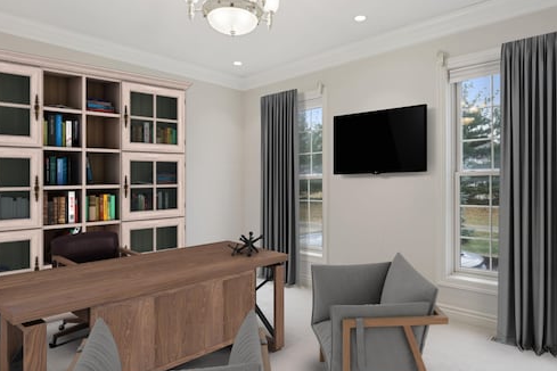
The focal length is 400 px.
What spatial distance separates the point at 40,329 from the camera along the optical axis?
72.0 inches

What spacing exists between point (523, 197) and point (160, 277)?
267 cm

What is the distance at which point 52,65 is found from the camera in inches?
137

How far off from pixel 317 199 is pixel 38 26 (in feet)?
10.9

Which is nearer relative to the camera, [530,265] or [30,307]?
[30,307]

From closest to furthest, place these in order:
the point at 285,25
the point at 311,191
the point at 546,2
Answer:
the point at 546,2 → the point at 285,25 → the point at 311,191

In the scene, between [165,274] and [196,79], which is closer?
[165,274]

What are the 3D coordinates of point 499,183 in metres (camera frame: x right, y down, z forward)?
(1.87, -0.01, 3.30)

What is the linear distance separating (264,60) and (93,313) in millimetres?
3504

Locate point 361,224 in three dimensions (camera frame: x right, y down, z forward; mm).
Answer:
(886, 418, 4190)

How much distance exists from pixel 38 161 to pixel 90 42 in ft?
4.50

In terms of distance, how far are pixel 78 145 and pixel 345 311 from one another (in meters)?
3.04

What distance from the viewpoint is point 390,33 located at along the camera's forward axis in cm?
383

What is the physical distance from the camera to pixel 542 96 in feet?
9.44

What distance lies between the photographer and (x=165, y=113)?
4.31 meters

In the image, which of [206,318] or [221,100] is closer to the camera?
[206,318]

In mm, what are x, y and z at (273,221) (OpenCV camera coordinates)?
(-56, 452, 4986)

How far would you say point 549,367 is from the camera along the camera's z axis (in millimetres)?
2645

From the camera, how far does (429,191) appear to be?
3.66m

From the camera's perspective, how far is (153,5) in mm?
3251

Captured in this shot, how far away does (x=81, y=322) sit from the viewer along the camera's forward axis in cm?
323

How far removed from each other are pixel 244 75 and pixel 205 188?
1634 millimetres

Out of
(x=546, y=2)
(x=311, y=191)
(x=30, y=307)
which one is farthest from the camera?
(x=311, y=191)
